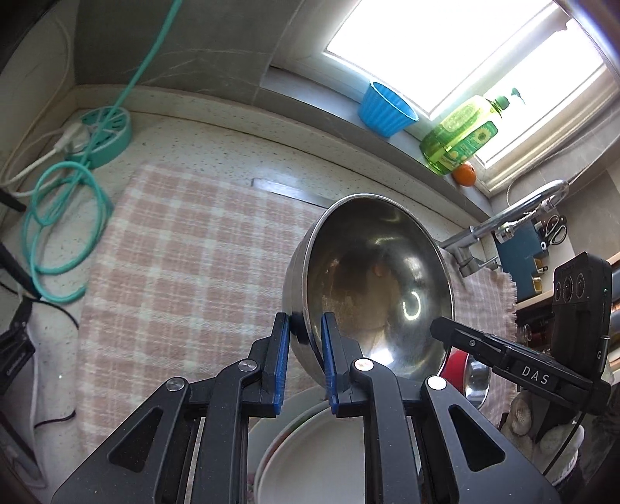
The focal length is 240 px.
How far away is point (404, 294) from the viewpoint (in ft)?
0.616

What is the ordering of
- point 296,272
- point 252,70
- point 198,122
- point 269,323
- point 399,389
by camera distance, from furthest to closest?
1. point 198,122
2. point 252,70
3. point 269,323
4. point 296,272
5. point 399,389

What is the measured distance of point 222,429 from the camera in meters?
0.049

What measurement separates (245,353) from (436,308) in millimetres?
170

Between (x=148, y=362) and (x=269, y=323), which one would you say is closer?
(x=148, y=362)

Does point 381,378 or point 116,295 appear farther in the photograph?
point 116,295

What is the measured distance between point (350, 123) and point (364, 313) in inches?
12.61

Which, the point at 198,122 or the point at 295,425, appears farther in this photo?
the point at 198,122

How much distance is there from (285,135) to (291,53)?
6.75 inches

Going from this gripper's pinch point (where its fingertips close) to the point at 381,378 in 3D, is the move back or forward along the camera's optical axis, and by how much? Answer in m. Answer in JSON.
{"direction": "back", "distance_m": 0.060}

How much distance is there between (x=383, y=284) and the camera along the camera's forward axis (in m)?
0.187

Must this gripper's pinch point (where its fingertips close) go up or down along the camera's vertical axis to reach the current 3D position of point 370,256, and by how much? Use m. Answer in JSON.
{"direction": "up", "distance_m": 0.036}

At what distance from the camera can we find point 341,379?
0.074 meters

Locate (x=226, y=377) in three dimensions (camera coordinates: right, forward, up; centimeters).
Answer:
(-2.7, 7.1, -4.1)

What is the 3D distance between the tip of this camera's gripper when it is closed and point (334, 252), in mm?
62

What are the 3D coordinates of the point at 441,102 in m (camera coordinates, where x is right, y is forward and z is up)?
(0.317, 0.403, 0.362)

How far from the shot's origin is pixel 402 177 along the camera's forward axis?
17.40 inches

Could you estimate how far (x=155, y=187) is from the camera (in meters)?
0.214

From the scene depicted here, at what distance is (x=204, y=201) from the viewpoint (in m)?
0.238

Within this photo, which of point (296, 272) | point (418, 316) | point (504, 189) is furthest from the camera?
point (504, 189)

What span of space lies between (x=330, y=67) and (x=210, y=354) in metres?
0.485

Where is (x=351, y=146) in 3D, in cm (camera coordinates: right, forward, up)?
(8.0, 38.4, 19.6)

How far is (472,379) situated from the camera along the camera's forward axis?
0.294 m

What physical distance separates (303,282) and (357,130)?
34.7cm

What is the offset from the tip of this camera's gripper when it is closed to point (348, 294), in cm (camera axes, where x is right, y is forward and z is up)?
(3.3, 4.5, 0.7)

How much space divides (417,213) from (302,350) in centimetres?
47.0

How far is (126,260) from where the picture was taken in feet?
0.575
